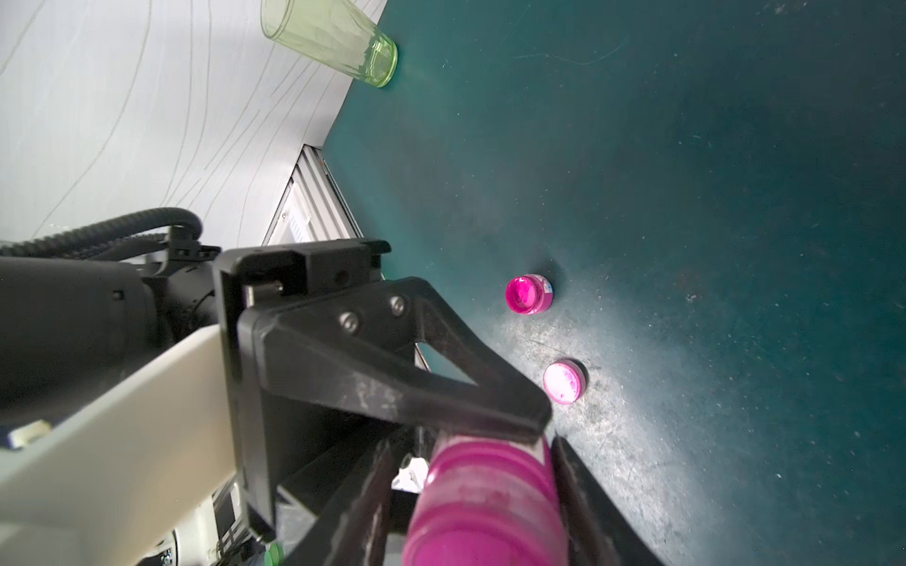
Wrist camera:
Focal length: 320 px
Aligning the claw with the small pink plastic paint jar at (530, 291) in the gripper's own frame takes 0.056m to the right and 0.042m down.
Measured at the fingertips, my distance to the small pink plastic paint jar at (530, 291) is 0.186m.
